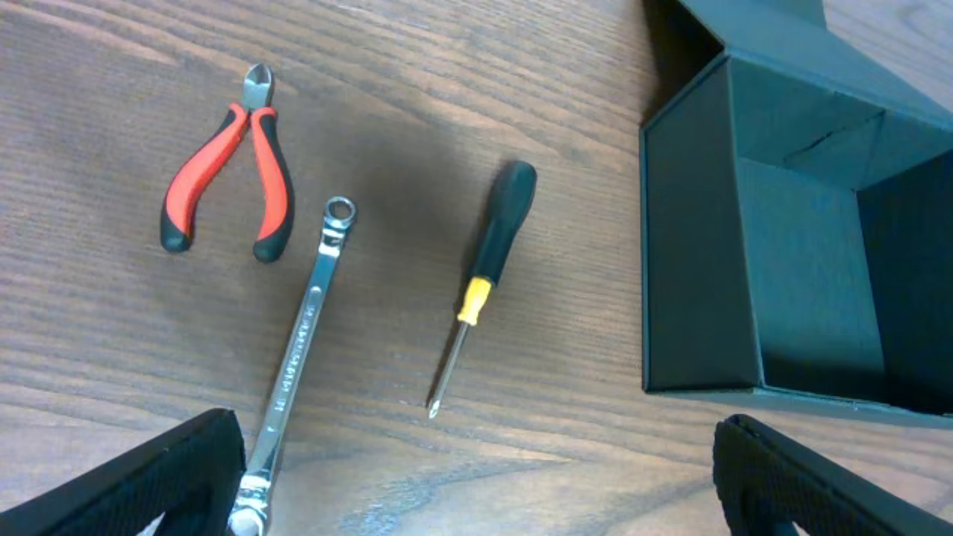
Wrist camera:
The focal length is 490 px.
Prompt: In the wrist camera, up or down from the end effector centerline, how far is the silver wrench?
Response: down: 10.7 cm

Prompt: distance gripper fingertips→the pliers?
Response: around 20.7 cm

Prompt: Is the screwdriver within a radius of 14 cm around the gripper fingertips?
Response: no

